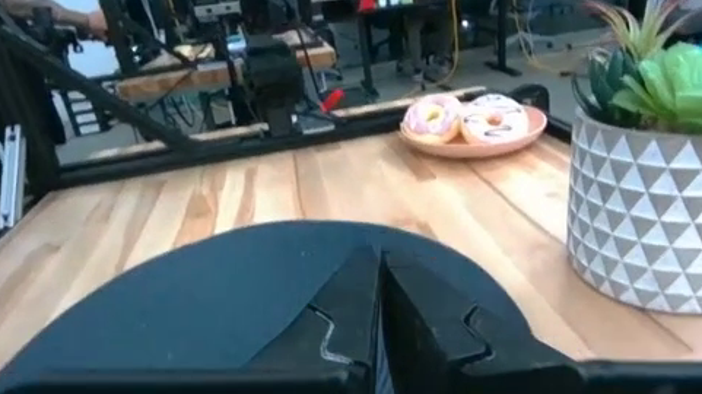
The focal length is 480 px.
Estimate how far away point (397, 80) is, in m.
4.612
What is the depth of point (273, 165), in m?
0.688
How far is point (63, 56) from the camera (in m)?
1.776
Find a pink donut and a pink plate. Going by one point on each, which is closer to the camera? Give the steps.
Pink donut: pixel (432, 117), depth: about 65.7 cm
Pink plate: pixel (457, 149), depth: about 59.3 cm
Compare the depths: 59.3 < 65.7
Closer: pink plate
